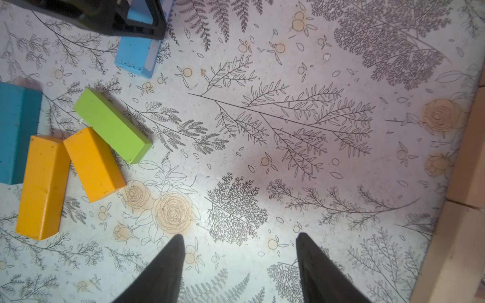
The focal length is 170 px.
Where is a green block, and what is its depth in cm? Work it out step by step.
Pixel: (130, 143)
Opposite edges: (80, 95), (143, 156)
Apparent span = √((143 − 80)² + (156 − 95)²) = 88 px
True span ≈ 7.8 cm
Distance from the camera = focal length × true span ÷ apparent span = 170 × 7.8 ÷ 88 = 15.1 cm
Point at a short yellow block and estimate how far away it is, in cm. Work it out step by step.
Pixel: (88, 149)
Opposite edges: (80, 130), (108, 194)
Apparent span = √((108 − 80)² + (194 − 130)²) = 70 px
True span ≈ 6.1 cm
Distance from the camera = focal length × true span ÷ apparent span = 170 × 6.1 ÷ 70 = 14.8 cm
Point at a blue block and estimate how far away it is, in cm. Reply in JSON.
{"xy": [135, 59], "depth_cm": 15.0}
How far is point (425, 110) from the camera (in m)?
0.14
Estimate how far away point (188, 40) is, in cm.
16.1
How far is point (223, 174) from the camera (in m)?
0.16
